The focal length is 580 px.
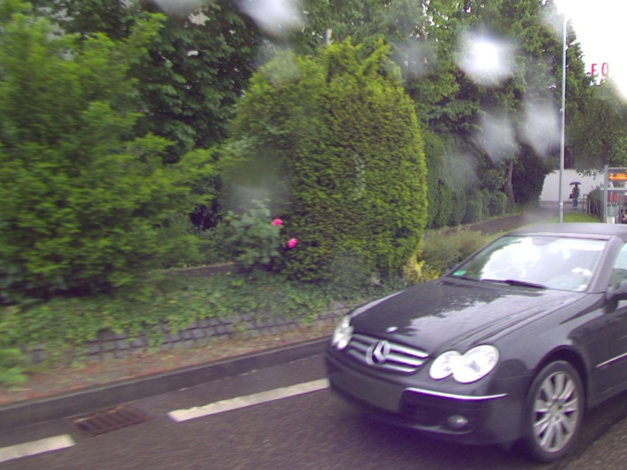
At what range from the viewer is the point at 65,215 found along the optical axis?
19.4 feet

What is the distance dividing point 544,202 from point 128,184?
1545 inches

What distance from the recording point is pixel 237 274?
7947mm

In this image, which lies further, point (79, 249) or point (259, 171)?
point (259, 171)

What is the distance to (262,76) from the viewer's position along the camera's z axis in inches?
326

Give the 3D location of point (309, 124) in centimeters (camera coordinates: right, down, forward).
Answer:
(-3, -135, 734)

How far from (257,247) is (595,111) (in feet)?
121

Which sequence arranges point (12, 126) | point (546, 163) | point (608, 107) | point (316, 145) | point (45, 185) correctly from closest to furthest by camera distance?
1. point (45, 185)
2. point (12, 126)
3. point (316, 145)
4. point (608, 107)
5. point (546, 163)

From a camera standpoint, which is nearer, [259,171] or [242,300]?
[242,300]

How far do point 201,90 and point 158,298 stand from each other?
7311 millimetres

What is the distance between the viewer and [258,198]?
266 inches

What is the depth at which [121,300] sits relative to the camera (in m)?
6.31

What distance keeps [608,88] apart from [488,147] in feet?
40.6

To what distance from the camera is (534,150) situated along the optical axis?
37.6 m

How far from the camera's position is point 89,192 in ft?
19.6

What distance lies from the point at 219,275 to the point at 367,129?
266 cm

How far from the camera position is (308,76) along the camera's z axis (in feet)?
24.7

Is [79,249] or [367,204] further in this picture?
[367,204]

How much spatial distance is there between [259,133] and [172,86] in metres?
5.75

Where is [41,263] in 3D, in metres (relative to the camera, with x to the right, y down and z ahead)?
(-2.48, 0.25, 5.84)

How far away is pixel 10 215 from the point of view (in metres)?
5.73

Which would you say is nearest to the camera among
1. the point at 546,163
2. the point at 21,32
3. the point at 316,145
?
the point at 21,32

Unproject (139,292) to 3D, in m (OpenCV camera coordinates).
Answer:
(-1.74, 0.55, 6.30)
